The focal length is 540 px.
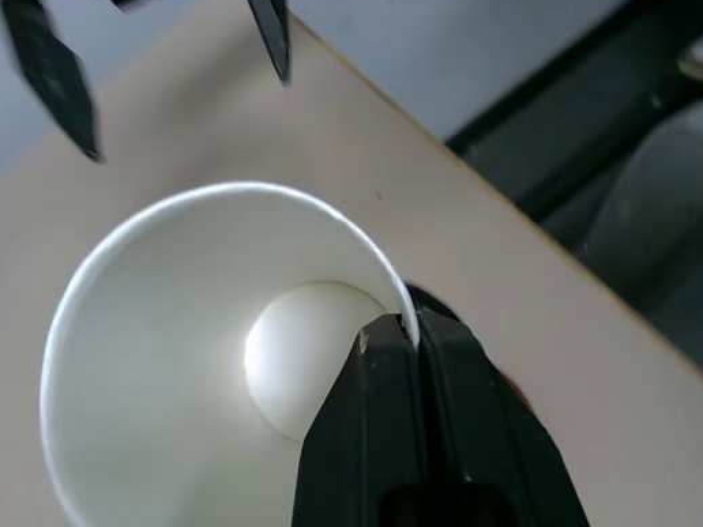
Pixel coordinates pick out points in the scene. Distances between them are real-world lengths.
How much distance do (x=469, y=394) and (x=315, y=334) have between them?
0.266ft

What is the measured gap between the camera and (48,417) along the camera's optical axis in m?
0.083

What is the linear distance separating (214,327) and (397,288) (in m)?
0.069

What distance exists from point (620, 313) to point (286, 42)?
0.209m

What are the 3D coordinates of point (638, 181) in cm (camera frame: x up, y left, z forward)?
(6.5, -22.8, 42.9)

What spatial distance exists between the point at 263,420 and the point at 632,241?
391mm

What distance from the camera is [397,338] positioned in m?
0.078

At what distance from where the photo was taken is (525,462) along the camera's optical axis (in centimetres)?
6.0

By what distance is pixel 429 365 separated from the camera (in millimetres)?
71

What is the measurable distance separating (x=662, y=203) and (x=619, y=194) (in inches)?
1.65

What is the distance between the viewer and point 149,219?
86mm

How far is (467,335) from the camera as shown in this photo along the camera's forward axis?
2.97 inches

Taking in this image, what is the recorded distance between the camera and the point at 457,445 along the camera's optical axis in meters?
0.059

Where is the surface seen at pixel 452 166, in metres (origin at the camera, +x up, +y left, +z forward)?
(0.061, -0.064, 0.343)

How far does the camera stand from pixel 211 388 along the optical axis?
13.6 cm

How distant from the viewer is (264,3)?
18.6cm

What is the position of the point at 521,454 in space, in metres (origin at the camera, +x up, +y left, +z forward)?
(-0.022, -0.019, 0.060)

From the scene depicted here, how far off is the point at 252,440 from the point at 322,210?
0.078 metres
